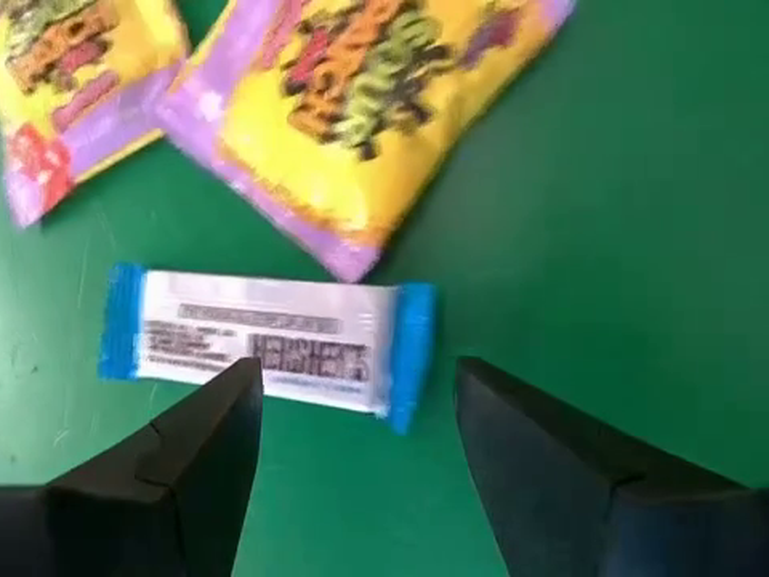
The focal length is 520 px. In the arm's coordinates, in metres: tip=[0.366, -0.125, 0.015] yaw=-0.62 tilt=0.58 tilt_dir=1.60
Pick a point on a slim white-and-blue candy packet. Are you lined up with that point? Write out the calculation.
Slim white-and-blue candy packet: at (340, 337)
Going straight down, the gripper lands at: (380, 379)
Gap right in the picture: about -0.010 m
Gap up in the picture: about 0.010 m
Picture right, in the arm's axes = (cos(yaw), sin(yaw)) = (cos(-0.62), sin(-0.62)) = (0.814, -0.581)
Picture up, in the arm's axes = (-sin(yaw), cos(yaw)) = (0.581, 0.814)
Move = gap right * picture right + gap up * picture up = -0.010 * (0.814, -0.581) + 0.010 * (0.581, 0.814) = (-0.002, 0.014) m
Goal = tip + move = (0.366, -0.125) + (-0.002, 0.014) = (0.364, -0.111) m
Distance to move = sqrt((-0.002)^2 + 0.014^2) = 0.014 m
Lined up (within 0.02 m)? 0.014 < 0.02, so yes
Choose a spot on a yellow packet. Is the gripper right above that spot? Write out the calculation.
Yellow packet: at (84, 56)
Going straight down, the gripper lands at: (380, 379)
Gap right in the picture: about -0.088 m
Gap up in the picture: about 0.094 m
Picture right, in the arm's axes = (cos(yaw), sin(yaw)) = (cos(-0.62), sin(-0.62)) = (0.814, -0.581)
Picture up, in the arm's axes = (-sin(yaw), cos(yaw)) = (0.581, 0.814)
Move = gap right * picture right + gap up * picture up = -0.088 * (0.814, -0.581) + 0.094 * (0.581, 0.814) = (-0.017, 0.128) m
Goal = tip + move = (0.366, -0.125) + (-0.017, 0.128) = (0.349, 0.003) m
Distance to move = sqrt((-0.017)^2 + 0.128^2) = 0.129 m
Lined up (within 0.02 m)? 0.129 >= 0.02, so no
